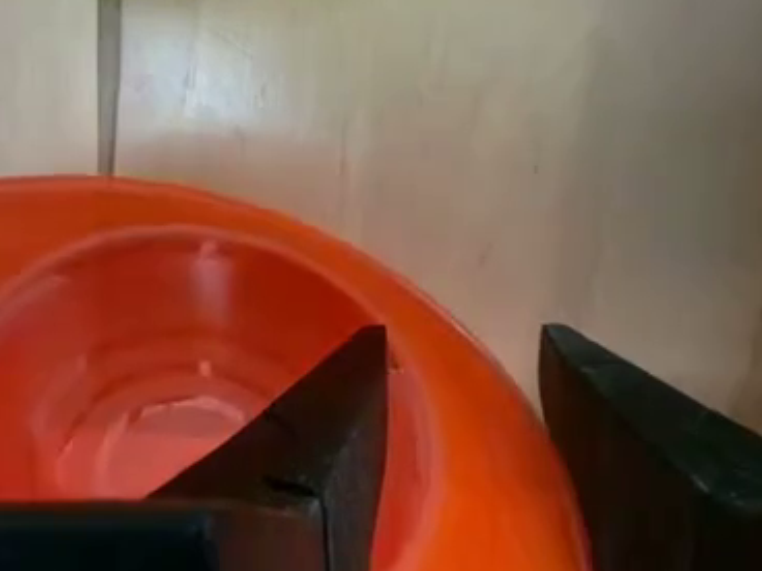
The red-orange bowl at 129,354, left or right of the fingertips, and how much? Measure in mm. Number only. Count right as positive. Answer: -59
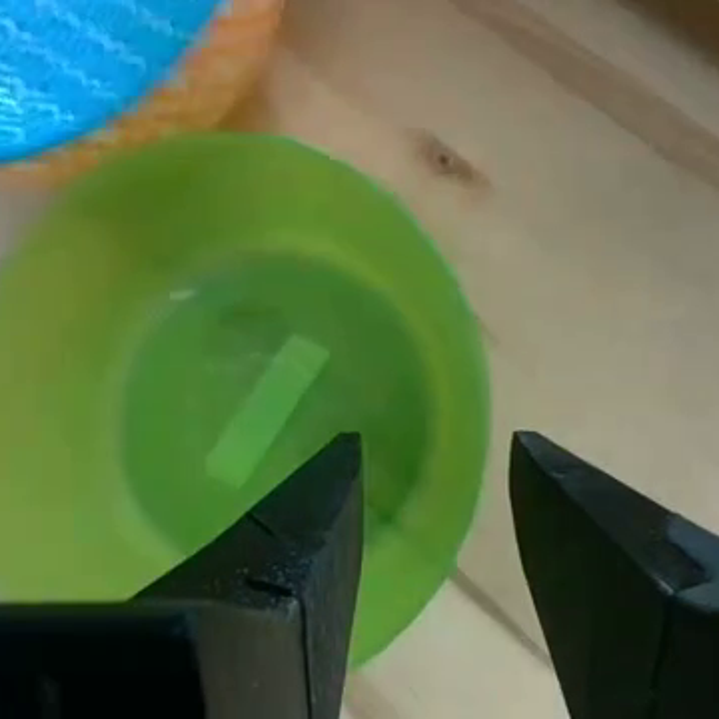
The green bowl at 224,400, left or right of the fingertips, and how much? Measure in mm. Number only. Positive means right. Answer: -56
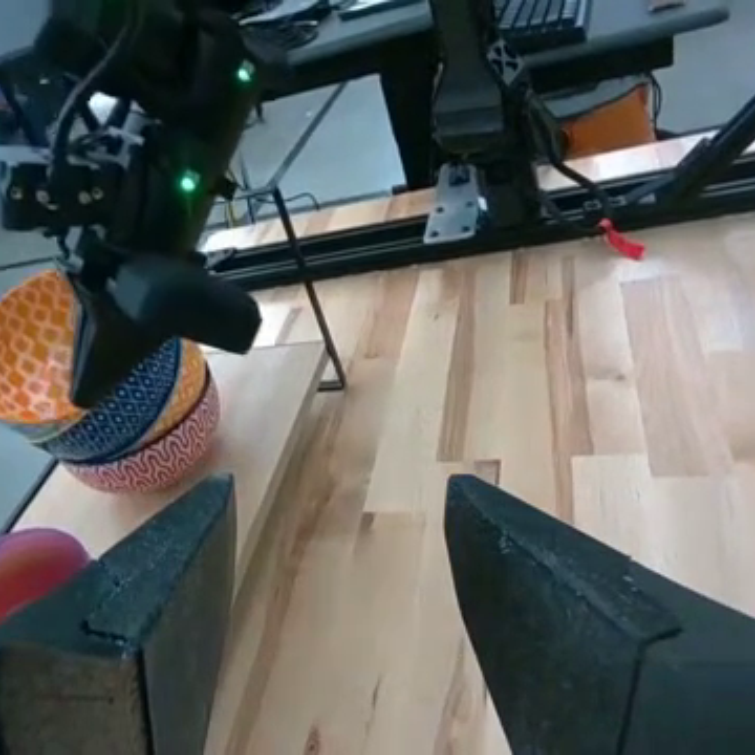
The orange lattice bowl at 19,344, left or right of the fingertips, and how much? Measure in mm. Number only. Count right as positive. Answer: -173
